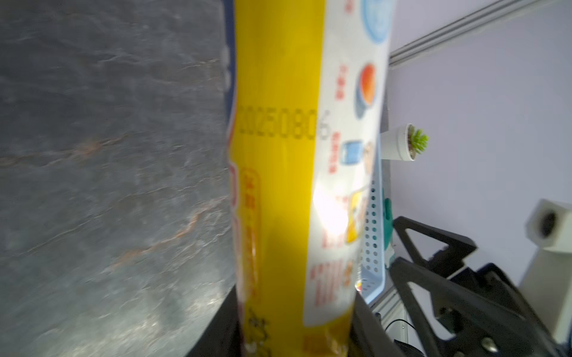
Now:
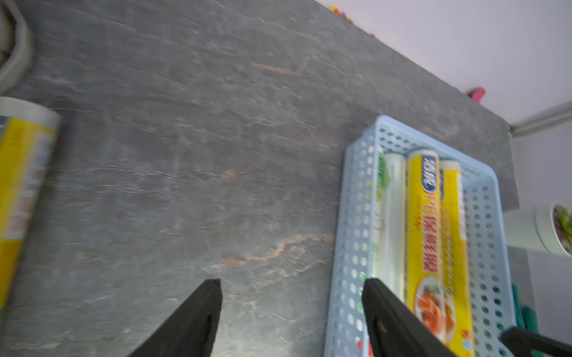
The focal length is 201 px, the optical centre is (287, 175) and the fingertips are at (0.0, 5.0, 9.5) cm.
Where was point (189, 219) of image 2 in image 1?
[31, 228]
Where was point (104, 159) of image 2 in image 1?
out of view
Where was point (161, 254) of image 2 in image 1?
[0, 290]
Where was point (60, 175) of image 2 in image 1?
out of view
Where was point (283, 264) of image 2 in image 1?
[200, 235]
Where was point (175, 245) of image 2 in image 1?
[22, 270]
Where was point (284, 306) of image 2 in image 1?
[209, 273]
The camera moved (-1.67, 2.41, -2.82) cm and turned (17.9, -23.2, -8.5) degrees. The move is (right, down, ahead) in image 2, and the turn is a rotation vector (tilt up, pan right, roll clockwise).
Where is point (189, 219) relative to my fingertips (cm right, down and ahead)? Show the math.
In image 1: (31, 228)
Lens distortion: small
Corrected for the turn = (31, 228) rotated by (-17.9, 23.2, 8.5) degrees = (158, 247)
Disparity in x = 158 - 189 = -31 px
Pixels from centre = 158 - 287 = -129 px
Depth = (focal length · move right - pixels from centre · move ahead) / disparity = (201 · (-1.67) - (-129) · (-2.82)) / (-31) = (-335.67 - 363.78) / (-31) = -699.45 / (-31) = 22.6 cm
Right of the camera ≈ -11.1 cm
Down from the camera ≈ 4.6 cm
From the fingertips = (right, down, depth) - fingertips = (-11.1, 4.6, 22.6) - (0.0, 5.0, 9.5) = (-11.1, -0.4, 13.1) cm
Is that point where the fingertips would close? no
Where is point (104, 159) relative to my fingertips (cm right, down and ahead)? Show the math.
In image 1: out of view, so can't triangulate
Estimated depth ≈ 21.9 cm
Right of the camera = (x - centre x) · depth / focal length = (104 - 287) · 21.9 / 201 = -19.9 cm
Down from the camera = (y - centre y) · depth / focal length = (159 - 175) · 21.9 / 201 = -1.7 cm
From the fingertips = (right, down, depth) - fingertips = (-19.9, -1.7, 21.9) - (0.0, 5.0, 9.5) = (-19.9, -6.7, 12.4) cm
Is that point where the fingertips would close? no
